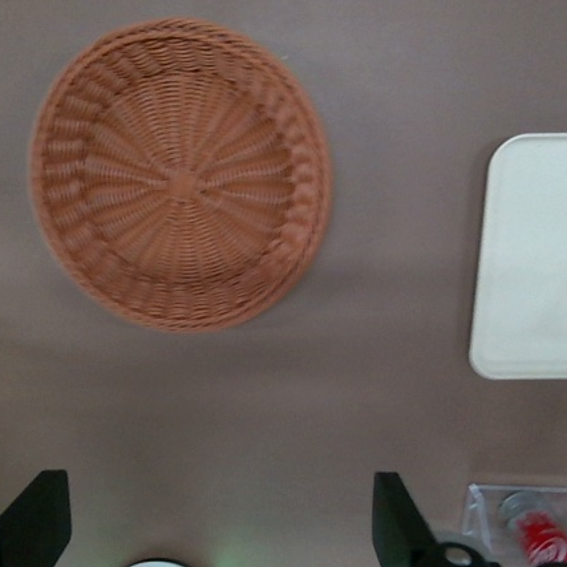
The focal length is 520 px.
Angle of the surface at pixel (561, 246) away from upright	90°
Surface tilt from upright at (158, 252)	89°
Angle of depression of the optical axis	76°
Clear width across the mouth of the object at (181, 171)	0.275m
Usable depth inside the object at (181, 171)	0.047m
